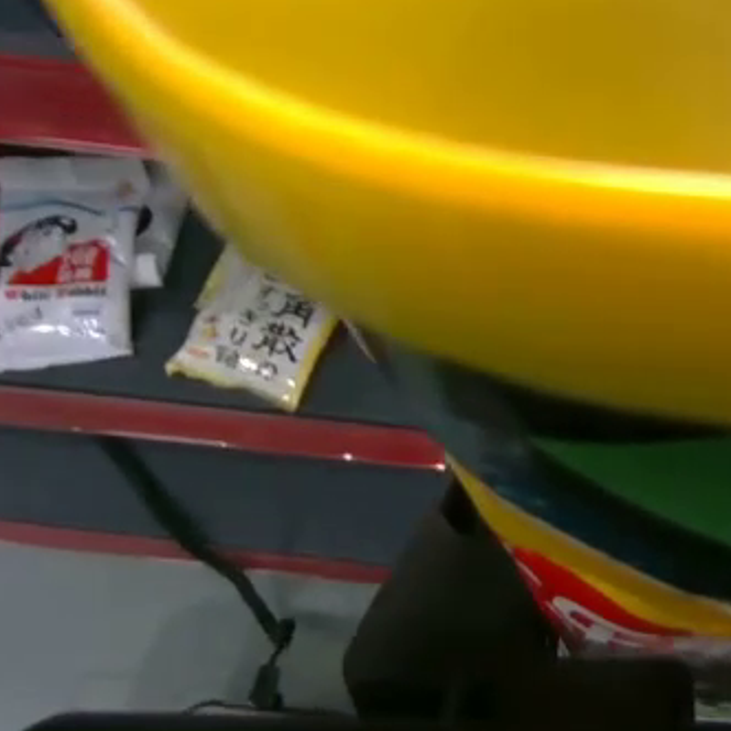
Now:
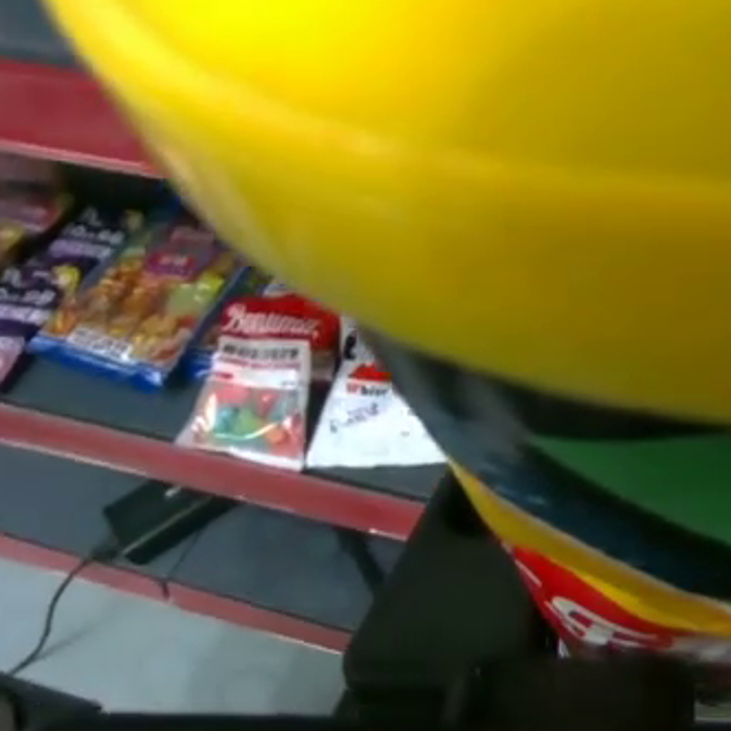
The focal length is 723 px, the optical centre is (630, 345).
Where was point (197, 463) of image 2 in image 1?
out of view
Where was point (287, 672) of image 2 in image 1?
[68, 576]
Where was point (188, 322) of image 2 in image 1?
out of view
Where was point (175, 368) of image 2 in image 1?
out of view
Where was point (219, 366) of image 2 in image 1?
out of view
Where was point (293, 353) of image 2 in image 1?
out of view
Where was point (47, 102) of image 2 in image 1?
out of view
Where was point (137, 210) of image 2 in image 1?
out of view
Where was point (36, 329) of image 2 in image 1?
out of view
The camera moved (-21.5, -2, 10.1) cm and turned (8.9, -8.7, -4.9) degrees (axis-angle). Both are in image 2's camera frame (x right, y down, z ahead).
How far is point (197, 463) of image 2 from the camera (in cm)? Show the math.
Same point in image 1: out of view, so can't triangulate
Depth ≈ 67.7 cm
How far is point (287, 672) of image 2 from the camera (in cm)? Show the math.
Same point in image 1: (68, 576)
Lens distortion: small
Without the rotation = (68, 576) rotated by (-8.9, 8.7, 4.9) degrees = (181, 633)
Disparity in x = 181 - 287 = -106 px
Pixels from centre = 181 - 630 = -449 px
Depth = (focal length * move right - pixels from centre * move ahead) / disparity = (723 * (-21.5) - (-449) * 10.1) / (-106) = (-15544.5 - (-4534.9)) / (-106) = -11009.6 / (-106) = 103.9 cm
